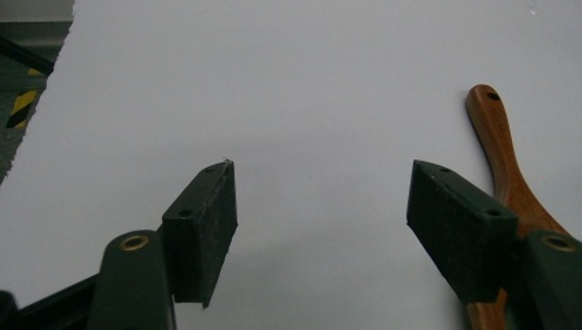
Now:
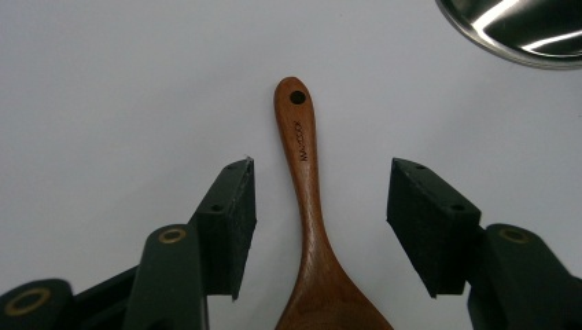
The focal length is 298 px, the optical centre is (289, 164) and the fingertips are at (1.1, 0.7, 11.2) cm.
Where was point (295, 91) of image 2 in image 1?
[490, 92]
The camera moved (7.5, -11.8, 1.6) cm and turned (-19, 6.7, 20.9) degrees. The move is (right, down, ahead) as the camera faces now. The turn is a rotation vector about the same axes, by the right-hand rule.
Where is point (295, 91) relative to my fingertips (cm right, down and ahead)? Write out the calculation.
Match in image 1: (490, 92)
Lens distortion: small
Without the rotation = (490, 92) rotated by (19, -6.7, -20.9) degrees = (414, -89)
Shift in y = -89 - 91 = -180 px
Pixels from centre = -89 - 164 = -253 px
Depth = (focal length · move down - pixels from centre · move ahead) / shift = (298 · (-11.8) - (-253) · 1.6) / (-180) = (-3516.4 - (-404.8)) / (-180) = -3111.6 / (-180) = 17.3 cm
Right of the camera = (x - centre x) · depth / focal length = (295 - 289) · 17.3 / 298 = 0.3 cm
Down from the camera = (y - centre y) · depth / focal length = (91 - 164) · 17.3 / 298 = -4.2 cm
From the fingertips = (right, down, depth) - fingertips = (0.3, -4.2, 17.3) - (1.1, 0.7, 11.2) = (-0.8, -4.9, 6.1) cm
Would closing now pinch that exact spot? no
